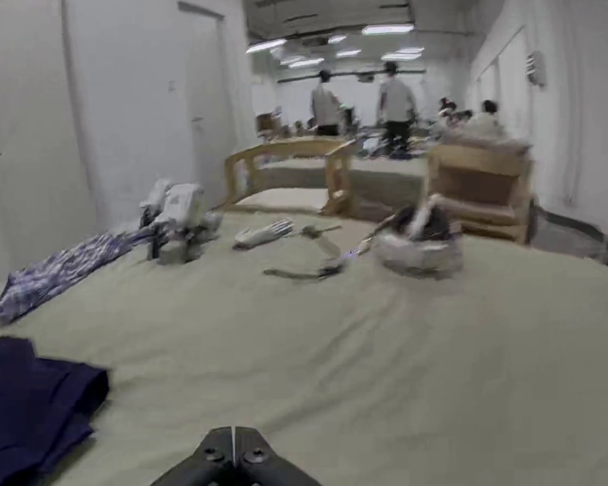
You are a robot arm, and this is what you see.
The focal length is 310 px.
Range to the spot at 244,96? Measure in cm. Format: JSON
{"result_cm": 355.7}

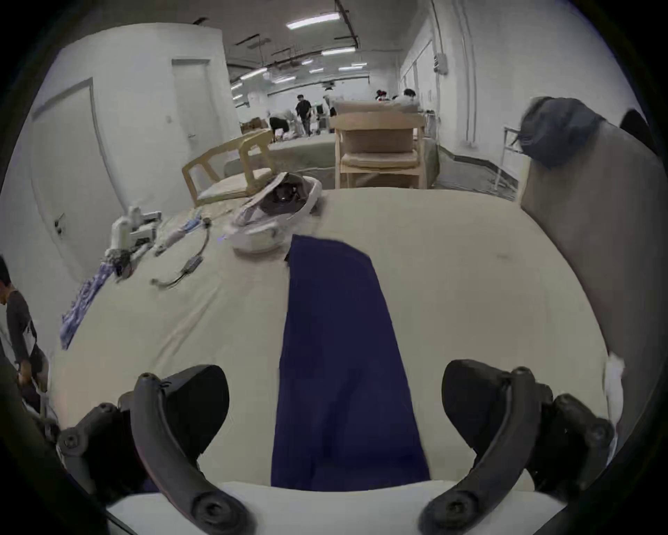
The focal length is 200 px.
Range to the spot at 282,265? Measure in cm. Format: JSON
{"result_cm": 36.3}

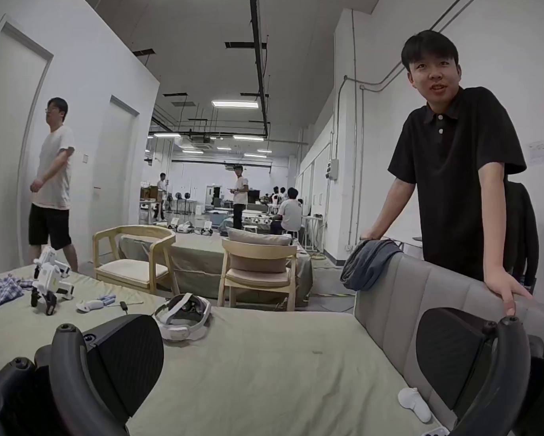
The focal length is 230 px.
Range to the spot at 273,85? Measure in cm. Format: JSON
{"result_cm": 679.0}

